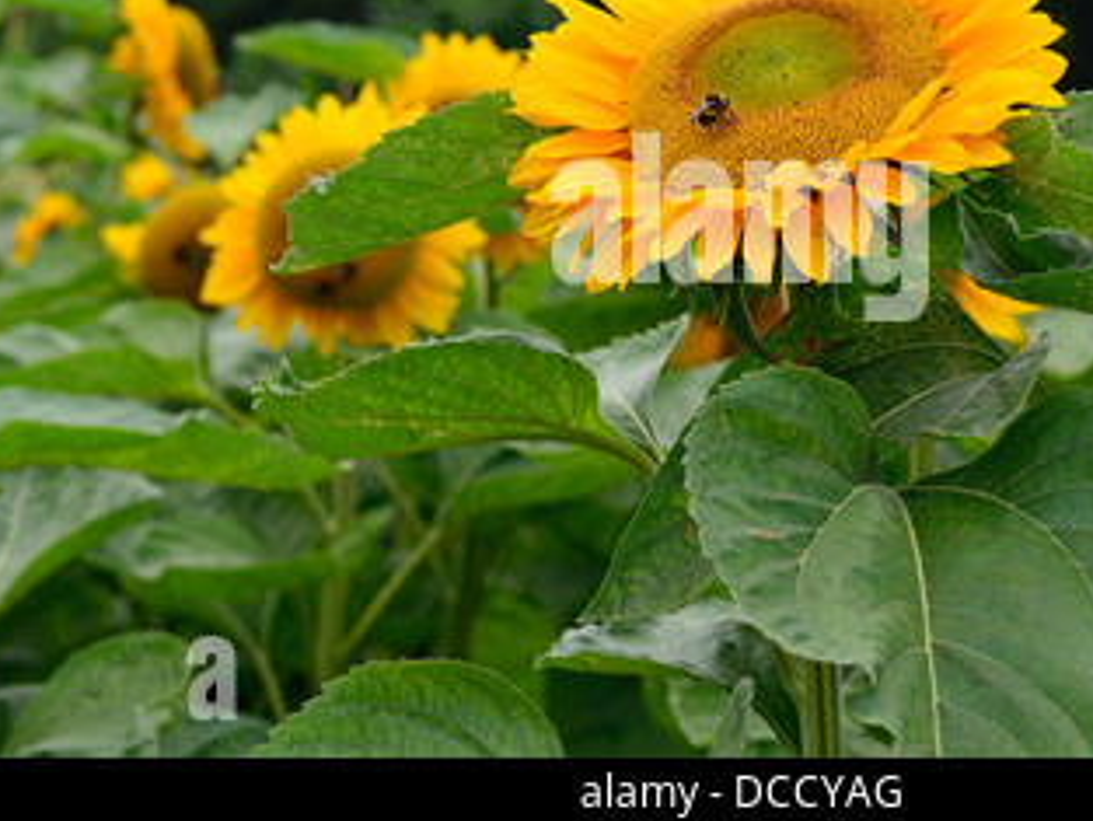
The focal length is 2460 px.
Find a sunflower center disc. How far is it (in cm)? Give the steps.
Pixel: (783, 75)
Edge pixels: (630, 117), (934, 33)
Apparent size = sqrt((934 - 630)**2 + (117 - 33)**2) = 315 px
Real size ~ 11.9 cm
Distance from the camera = focal length * real size / apparent size = 2460 * 11.9 / 315 = 92.9 cm
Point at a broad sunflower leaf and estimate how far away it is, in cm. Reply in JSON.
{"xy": [969, 560], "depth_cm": 84.9}
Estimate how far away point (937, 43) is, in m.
0.93
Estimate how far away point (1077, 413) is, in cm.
88.4
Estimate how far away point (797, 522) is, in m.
0.85
